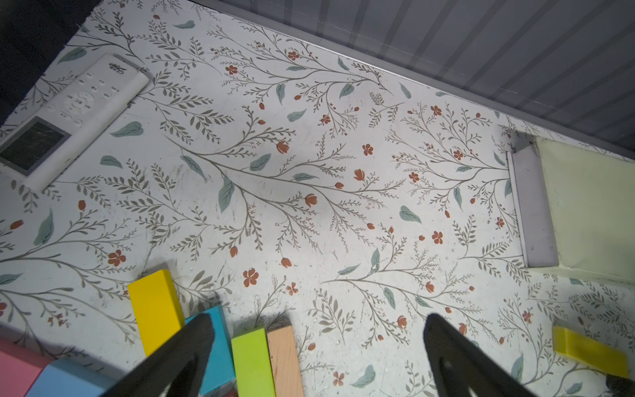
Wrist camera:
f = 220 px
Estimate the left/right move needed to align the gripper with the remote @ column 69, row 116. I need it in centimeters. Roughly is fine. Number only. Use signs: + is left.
+25
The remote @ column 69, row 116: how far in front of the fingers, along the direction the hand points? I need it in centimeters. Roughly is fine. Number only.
18
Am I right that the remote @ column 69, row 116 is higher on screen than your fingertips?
yes
